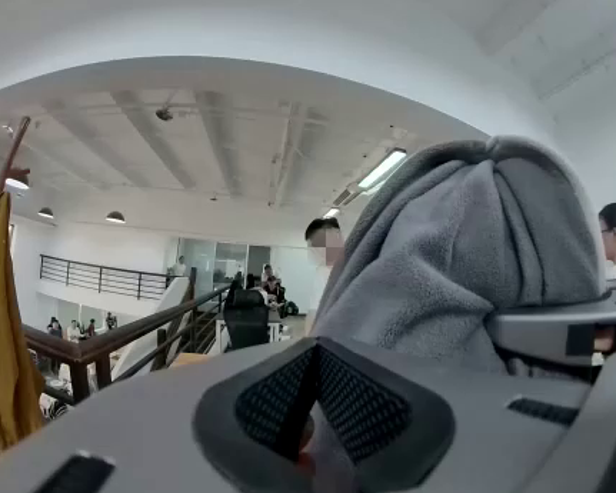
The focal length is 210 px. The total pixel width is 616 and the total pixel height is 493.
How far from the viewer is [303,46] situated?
734 millimetres

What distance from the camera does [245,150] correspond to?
12.794ft

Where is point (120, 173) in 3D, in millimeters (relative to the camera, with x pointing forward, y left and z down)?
(4242, 4690, -1757)

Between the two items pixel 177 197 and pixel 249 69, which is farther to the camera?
pixel 177 197

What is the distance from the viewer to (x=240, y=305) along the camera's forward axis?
2.273 meters

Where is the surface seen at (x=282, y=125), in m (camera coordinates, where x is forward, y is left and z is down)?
(3.112, 0.417, -1.925)

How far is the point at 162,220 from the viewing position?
531.2 cm

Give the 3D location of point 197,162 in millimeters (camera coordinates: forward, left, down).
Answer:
(4338, 2478, -1868)

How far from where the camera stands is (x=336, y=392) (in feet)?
0.291

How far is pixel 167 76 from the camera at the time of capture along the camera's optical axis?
71.8 cm

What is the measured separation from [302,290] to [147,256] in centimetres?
451.6

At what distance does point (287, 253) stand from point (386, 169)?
4.044m

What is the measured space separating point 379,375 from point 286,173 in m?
4.642

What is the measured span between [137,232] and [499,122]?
23.790 ft

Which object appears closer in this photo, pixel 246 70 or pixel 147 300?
pixel 246 70

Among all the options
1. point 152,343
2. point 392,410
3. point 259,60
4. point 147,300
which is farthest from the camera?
point 147,300

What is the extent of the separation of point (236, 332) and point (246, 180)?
4.029 m

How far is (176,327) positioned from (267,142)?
4269 millimetres

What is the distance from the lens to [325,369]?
0.319 ft

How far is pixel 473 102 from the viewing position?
943 mm

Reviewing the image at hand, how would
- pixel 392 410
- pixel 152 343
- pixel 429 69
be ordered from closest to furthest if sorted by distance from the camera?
pixel 392 410 < pixel 429 69 < pixel 152 343

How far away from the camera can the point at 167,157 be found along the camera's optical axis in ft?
13.003

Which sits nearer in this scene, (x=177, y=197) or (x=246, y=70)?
(x=246, y=70)
